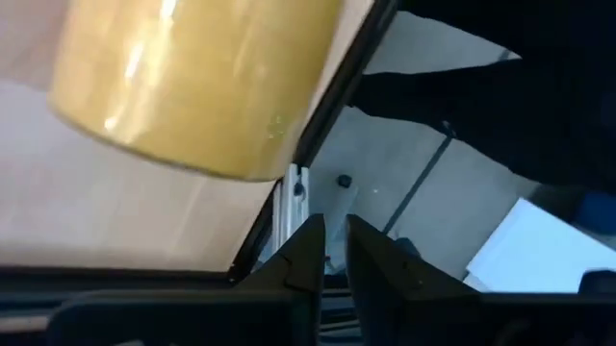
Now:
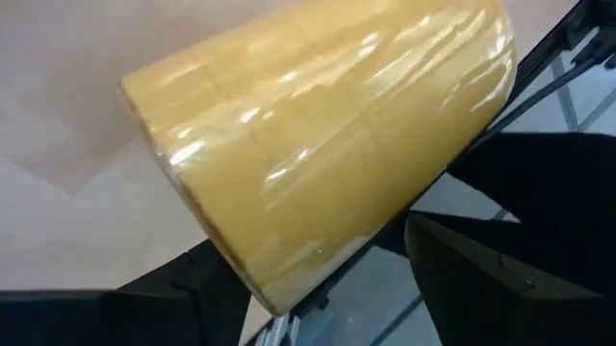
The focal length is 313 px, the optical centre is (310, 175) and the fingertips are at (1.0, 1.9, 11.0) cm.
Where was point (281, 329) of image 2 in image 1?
[292, 179]
